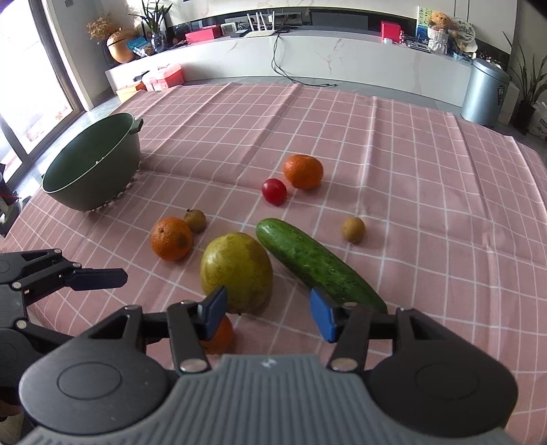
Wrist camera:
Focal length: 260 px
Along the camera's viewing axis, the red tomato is 11.5 inches out.
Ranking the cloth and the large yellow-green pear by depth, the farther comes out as the cloth.
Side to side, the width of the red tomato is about 1.3 inches.
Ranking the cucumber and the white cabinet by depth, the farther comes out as the white cabinet.
